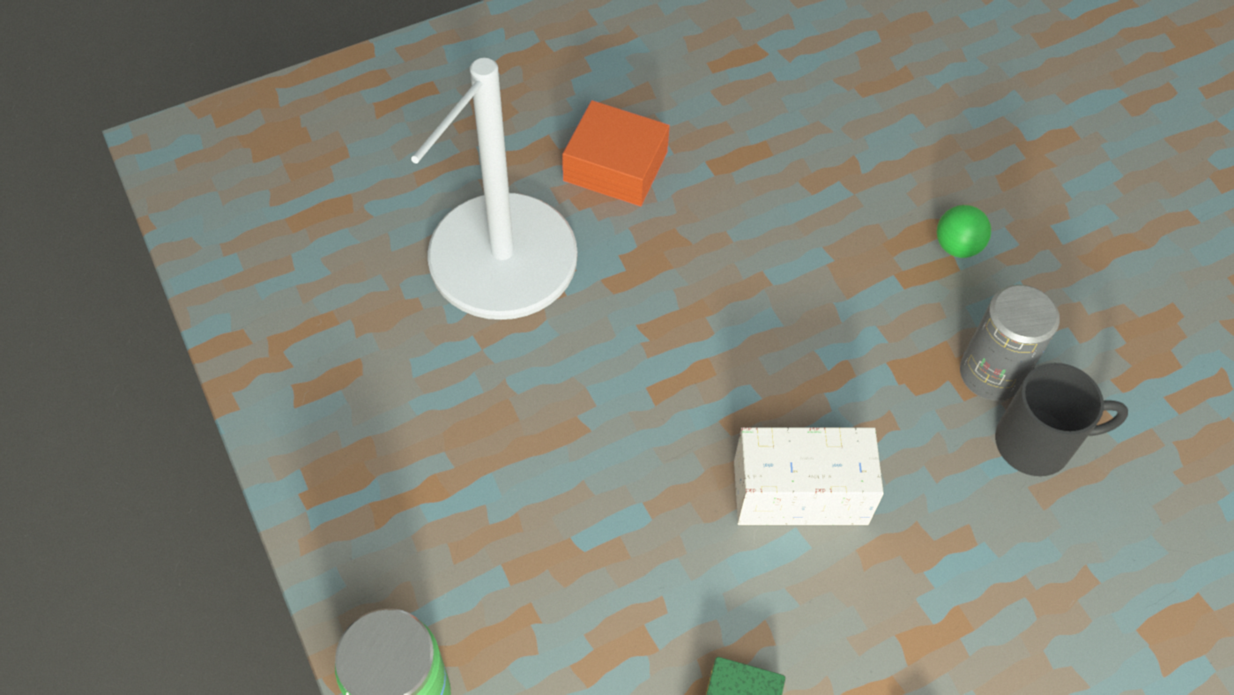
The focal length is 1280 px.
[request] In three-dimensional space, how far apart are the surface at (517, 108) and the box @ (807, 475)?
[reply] Straight line: 1.9 ft.
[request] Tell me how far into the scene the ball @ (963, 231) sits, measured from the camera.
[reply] The camera is 4.4 ft from the ball @ (963, 231).
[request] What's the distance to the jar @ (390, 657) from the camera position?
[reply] About 3.4 ft from the camera.
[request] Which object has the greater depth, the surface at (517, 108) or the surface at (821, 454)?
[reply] I think the surface at (517, 108).
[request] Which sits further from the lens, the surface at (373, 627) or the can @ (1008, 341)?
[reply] the can @ (1008, 341)
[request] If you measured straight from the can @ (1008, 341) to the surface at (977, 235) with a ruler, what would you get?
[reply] Around 0.6 ft.
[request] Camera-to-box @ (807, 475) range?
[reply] Looks like 3.8 ft.
